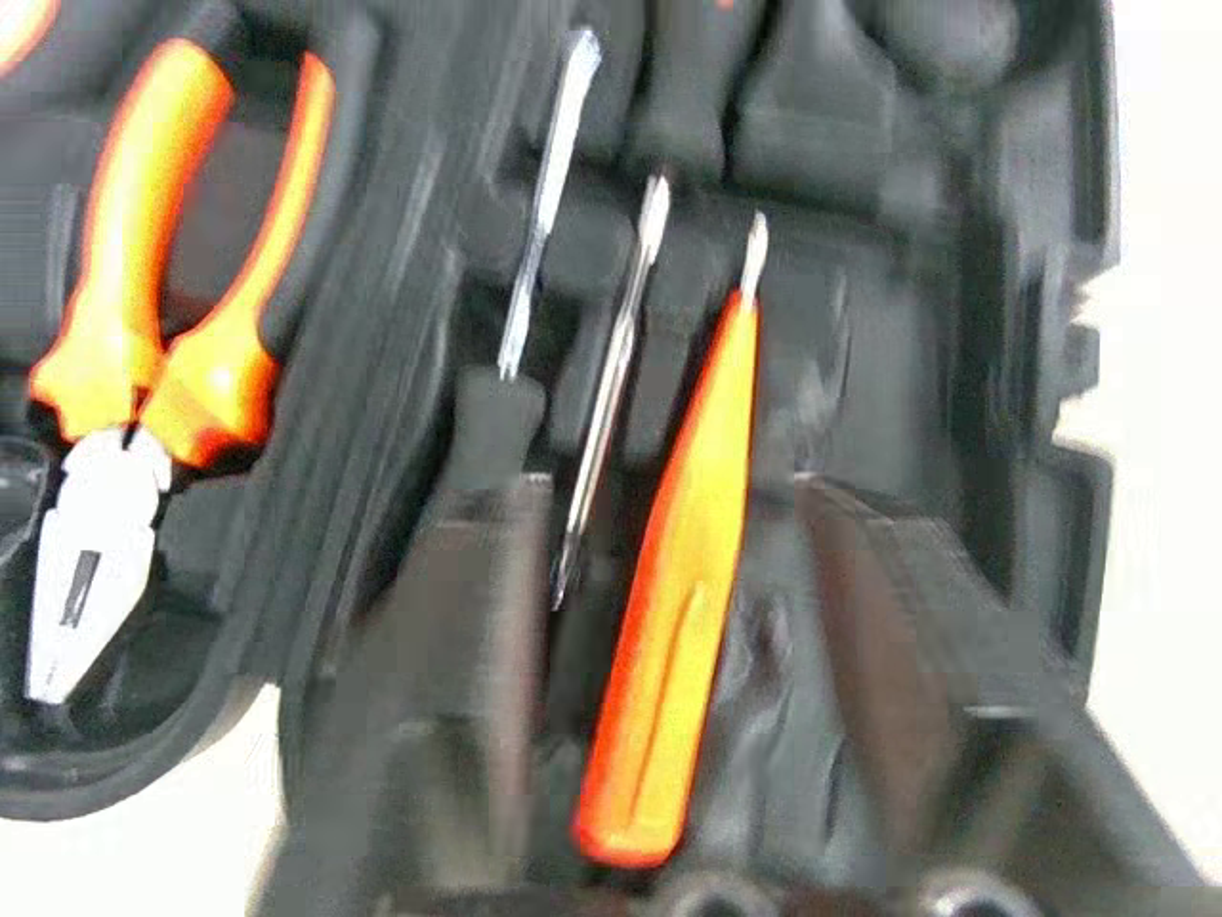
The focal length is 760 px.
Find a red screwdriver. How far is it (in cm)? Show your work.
Position in the image: (678, 572)
Edges: (619, 866), (749, 294)
Apparent size = √((749 − 619)² + (866 − 294)²) = 587 px
True size ≈ 11.0 cm
Distance = focal length × true size ÷ apparent size = 760 × 11.0 ÷ 587 = 14.2 cm
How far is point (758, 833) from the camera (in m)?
0.131
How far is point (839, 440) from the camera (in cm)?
16.1
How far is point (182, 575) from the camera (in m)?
0.137
